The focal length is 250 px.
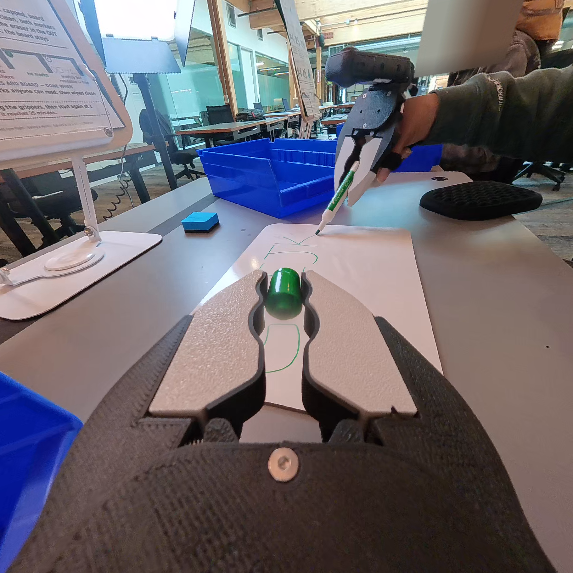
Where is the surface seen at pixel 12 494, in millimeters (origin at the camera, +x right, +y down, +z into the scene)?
(-138, 105, 125)

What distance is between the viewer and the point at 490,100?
341 mm

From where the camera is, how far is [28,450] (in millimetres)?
120

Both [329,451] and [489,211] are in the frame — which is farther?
[489,211]

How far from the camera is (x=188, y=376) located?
7.1 cm

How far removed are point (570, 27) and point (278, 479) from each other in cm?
731.4

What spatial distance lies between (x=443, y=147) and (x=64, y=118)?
0.942 meters

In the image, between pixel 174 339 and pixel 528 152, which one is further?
pixel 528 152

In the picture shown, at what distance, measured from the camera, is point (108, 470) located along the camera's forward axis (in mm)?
51

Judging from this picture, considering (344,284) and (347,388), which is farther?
(344,284)

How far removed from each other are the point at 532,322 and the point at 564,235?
96.06 inches

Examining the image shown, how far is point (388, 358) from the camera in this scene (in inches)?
3.06

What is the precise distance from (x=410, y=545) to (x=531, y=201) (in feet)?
1.843

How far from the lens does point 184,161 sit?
3779 millimetres

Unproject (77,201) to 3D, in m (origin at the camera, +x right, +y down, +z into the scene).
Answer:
(-1.636, -0.661, 1.994)

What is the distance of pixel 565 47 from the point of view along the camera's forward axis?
397.2 cm

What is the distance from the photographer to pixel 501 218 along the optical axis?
15.95 inches

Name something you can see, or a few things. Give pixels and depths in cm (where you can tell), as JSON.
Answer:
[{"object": "green marker cap", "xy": [283, 294], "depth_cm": 11.7}, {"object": "blue eraser", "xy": [200, 221], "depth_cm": 43.7}, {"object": "white whiteboard", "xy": [368, 283], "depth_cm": 28.7}, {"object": "instruction sheet", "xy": [43, 80], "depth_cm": 30.3}, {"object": "blue bin", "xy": [277, 175]}]
